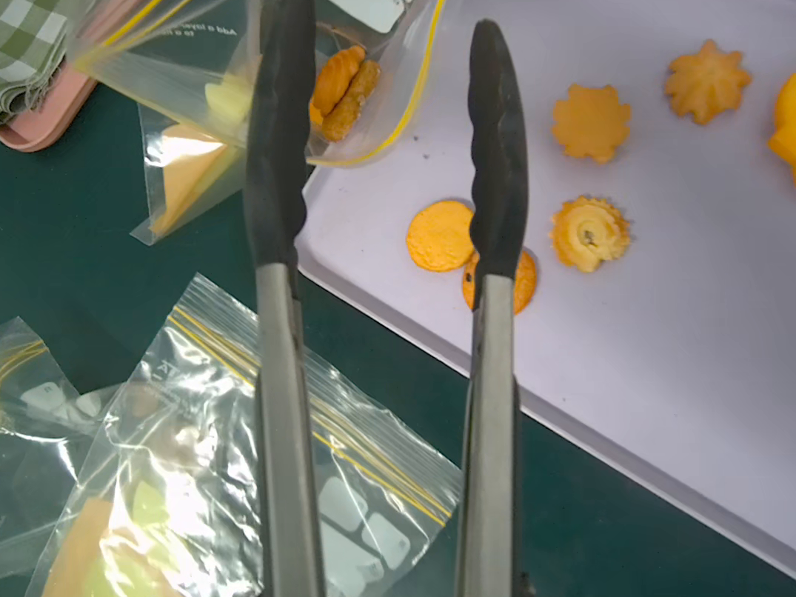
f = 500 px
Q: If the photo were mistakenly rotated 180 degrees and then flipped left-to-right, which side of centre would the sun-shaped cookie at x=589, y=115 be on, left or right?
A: right
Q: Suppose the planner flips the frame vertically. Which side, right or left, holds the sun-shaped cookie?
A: right
